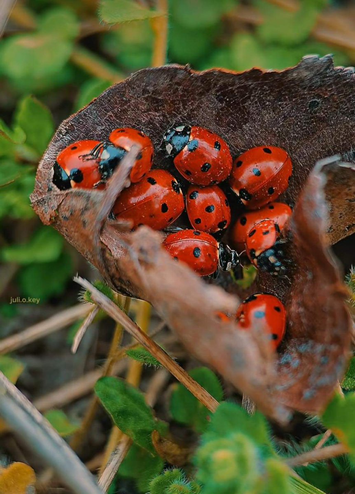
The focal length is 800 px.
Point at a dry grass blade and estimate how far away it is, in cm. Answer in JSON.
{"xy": [150, 346], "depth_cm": 7.6}
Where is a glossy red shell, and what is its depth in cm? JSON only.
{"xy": [151, 201], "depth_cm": 7.7}
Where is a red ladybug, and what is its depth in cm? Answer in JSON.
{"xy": [200, 251], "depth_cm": 7.7}
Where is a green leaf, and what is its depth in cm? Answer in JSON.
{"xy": [127, 410], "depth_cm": 7.8}
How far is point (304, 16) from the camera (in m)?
0.110
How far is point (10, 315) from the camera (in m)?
0.102
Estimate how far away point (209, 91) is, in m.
0.080
